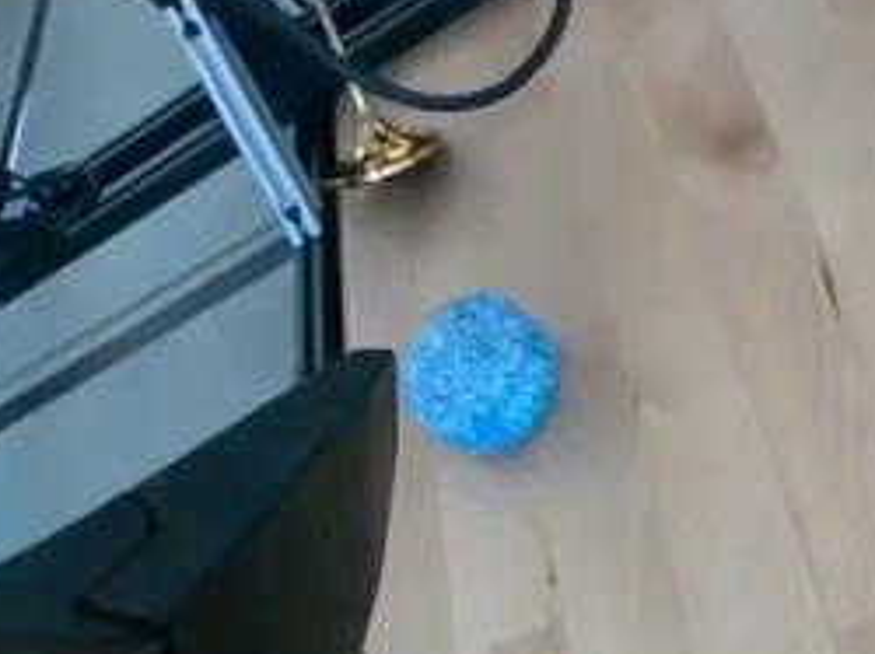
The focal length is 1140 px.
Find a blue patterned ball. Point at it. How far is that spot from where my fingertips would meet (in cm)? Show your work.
Where the fingertips would meet: pixel (664, 401), depth ≈ 10.9 cm
Blue patterned ball: pixel (477, 354), depth ≈ 46.0 cm
Ahead = object depth - fingertip depth = 46.0 - 10.9 = 35.1 cm
Right of the fingertips ≈ -4.2 cm
Down from the fingertips ≈ 4.1 cm
Distance = sqrt(ahead^2 + right^2 + down^2) = sqrt(35.1^2 + (-4.2)^2 + 4.1^2) = 35.6 cm
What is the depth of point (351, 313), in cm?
58.0
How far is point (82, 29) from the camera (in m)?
3.178
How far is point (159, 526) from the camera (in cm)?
6.9
